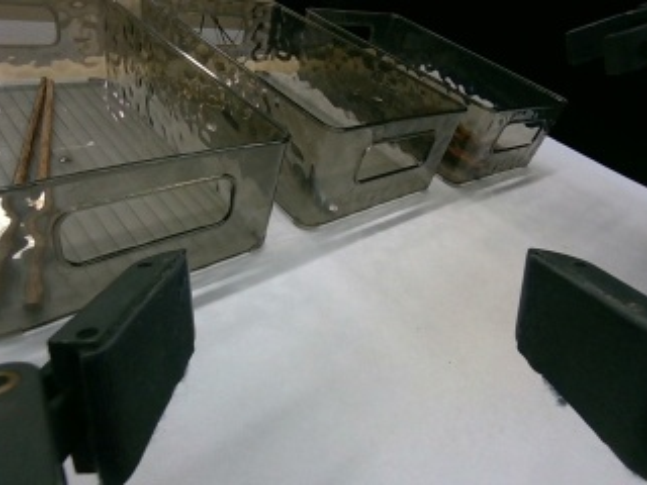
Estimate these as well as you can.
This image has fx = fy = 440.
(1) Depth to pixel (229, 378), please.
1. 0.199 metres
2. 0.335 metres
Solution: 1. 0.199 metres
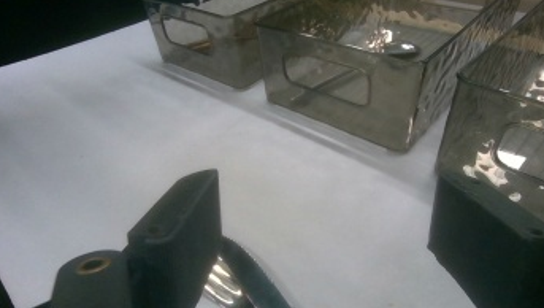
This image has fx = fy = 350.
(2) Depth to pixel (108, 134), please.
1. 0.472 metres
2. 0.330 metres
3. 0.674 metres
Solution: 2. 0.330 metres
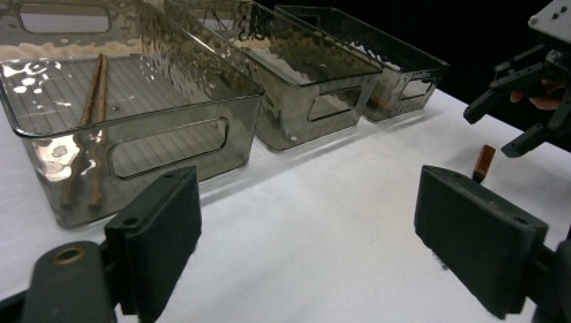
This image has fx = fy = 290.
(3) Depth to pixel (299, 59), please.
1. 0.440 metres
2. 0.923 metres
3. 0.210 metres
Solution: 1. 0.440 metres
